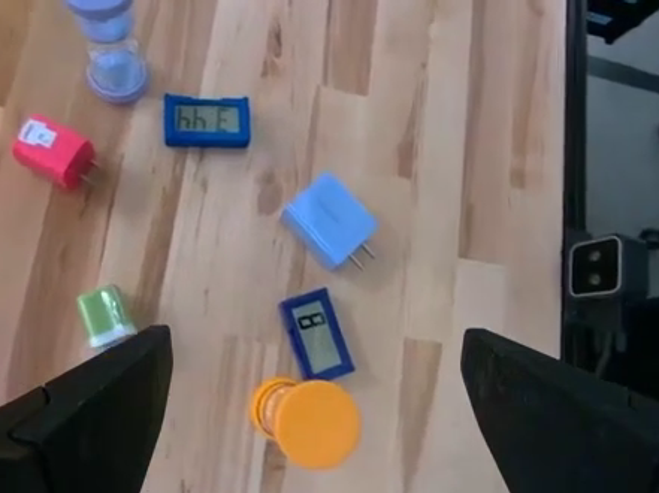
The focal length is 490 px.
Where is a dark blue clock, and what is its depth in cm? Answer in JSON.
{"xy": [203, 121], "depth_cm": 35.3}
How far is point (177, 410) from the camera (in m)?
0.327
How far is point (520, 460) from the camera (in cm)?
8.6
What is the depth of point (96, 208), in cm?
34.0
